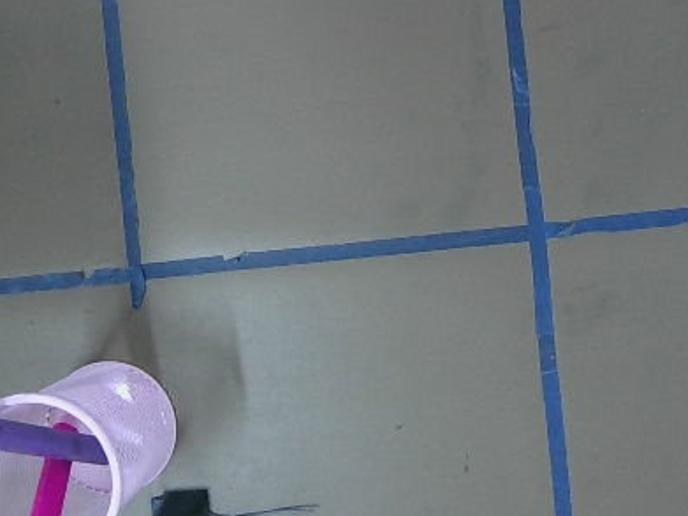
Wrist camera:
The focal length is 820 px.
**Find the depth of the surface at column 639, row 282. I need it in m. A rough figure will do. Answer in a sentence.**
The camera sees the surface at column 639, row 282 at a depth of 0.48 m.

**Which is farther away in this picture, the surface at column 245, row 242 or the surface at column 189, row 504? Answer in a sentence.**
As for the surface at column 245, row 242 and the surface at column 189, row 504, the farther away is the surface at column 245, row 242.

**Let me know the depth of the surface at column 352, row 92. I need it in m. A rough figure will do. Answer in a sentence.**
From where the picture was taken, the surface at column 352, row 92 is about 0.49 m away.

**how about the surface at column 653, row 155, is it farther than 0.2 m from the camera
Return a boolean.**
True

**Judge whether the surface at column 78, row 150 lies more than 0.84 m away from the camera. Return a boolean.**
False

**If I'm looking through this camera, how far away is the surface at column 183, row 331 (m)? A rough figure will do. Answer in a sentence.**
From the viewpoint of this photo, the surface at column 183, row 331 is 0.52 m away.

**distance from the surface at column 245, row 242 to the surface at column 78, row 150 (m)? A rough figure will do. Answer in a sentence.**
The surface at column 245, row 242 and the surface at column 78, row 150 sit about 0.12 m from each other.

